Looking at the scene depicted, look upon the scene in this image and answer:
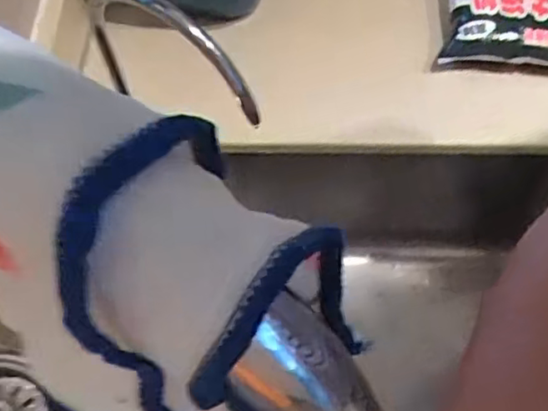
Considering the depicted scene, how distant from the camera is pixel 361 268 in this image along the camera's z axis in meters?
0.69

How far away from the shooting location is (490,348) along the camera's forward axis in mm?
365

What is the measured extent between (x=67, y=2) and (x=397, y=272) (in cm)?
43.6

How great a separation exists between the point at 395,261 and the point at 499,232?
0.12m

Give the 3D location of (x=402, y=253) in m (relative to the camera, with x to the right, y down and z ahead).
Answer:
(0.141, 0.052, 0.689)

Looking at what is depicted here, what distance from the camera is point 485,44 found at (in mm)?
560

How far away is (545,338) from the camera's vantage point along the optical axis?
358 mm

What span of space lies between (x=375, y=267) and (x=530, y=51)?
0.890 feet

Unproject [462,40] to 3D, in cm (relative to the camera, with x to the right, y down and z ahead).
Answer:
(16.8, -14.7, 55.9)

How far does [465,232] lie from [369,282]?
0.12 metres

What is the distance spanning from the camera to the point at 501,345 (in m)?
0.36

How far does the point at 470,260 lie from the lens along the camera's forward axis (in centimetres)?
68.8

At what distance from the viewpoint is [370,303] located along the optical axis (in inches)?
27.66

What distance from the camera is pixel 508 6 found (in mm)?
563

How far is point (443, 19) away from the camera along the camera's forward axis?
0.74 m

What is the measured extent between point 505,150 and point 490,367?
252 millimetres

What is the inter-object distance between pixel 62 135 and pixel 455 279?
62.1cm

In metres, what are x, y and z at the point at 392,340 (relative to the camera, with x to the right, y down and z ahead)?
(0.140, 0.159, 0.738)
